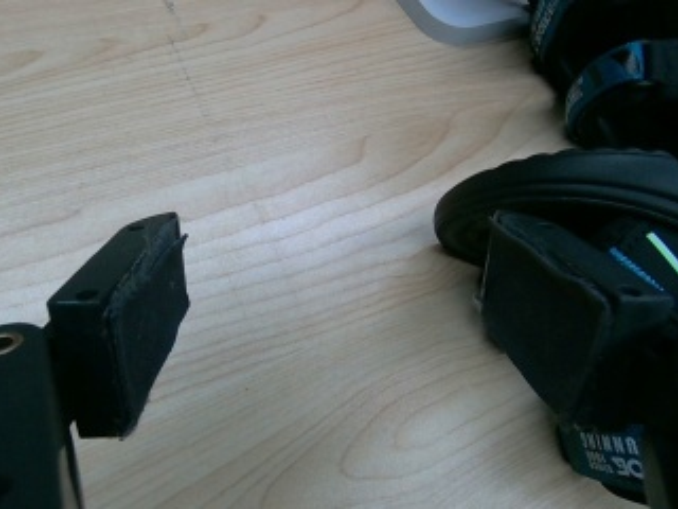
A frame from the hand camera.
farther from viewpoint the spot at pixel (448,442) vs the spot at pixel (479,64): the spot at pixel (479,64)
farther from viewpoint the spot at pixel (37,104) vs the spot at pixel (340,416): the spot at pixel (37,104)
farther from viewpoint the spot at pixel (638,289) vs the spot at pixel (638,45): the spot at pixel (638,45)
the spot at pixel (350,234) depth from viewpoint: 202 mm
